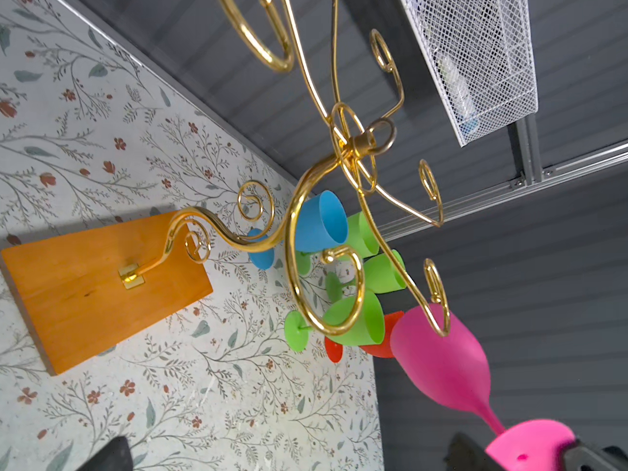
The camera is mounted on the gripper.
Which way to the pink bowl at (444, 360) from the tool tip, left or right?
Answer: Right.
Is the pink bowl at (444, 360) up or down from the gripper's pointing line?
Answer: Down.
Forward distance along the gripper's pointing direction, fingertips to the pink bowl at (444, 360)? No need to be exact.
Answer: ~18 centimeters.
